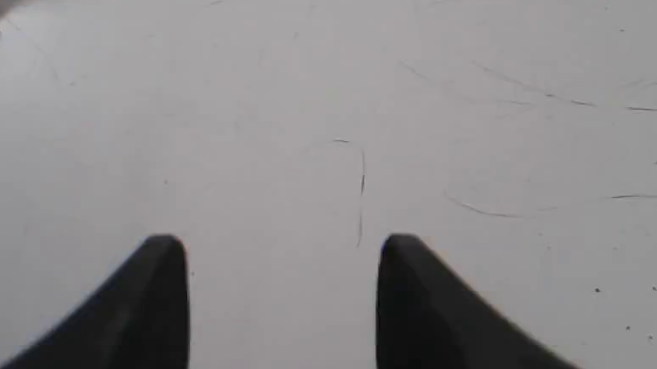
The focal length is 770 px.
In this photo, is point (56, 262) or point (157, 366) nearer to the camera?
point (157, 366)

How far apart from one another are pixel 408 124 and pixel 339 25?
0.153ft

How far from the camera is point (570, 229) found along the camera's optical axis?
0.27 m

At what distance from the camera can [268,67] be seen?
0.29 metres

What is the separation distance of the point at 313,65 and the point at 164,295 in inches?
7.85

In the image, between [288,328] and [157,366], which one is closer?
[157,366]

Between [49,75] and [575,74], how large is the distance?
0.649 ft

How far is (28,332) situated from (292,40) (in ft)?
0.47

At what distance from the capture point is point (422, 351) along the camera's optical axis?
0.307 feet

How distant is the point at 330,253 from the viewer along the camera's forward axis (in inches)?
10.93

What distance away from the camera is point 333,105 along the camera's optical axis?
0.938 ft

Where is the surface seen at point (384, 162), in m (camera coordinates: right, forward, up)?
(0.020, 0.281, 0.008)

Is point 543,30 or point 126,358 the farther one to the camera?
point 543,30

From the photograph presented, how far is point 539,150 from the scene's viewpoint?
27.8cm

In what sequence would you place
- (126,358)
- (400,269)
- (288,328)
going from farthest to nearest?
(288,328), (400,269), (126,358)

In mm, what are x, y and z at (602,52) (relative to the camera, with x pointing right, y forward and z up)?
(98, 282, 48)

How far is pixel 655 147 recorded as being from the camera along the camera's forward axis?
275 millimetres

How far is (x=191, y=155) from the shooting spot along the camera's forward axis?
0.941 ft

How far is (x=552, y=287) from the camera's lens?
271 millimetres

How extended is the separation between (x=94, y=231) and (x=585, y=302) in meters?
0.17

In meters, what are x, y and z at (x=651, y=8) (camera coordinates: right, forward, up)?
(0.116, 0.283, 0.064)

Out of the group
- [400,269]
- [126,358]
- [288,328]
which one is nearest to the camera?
[126,358]

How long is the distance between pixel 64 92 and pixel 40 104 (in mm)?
10
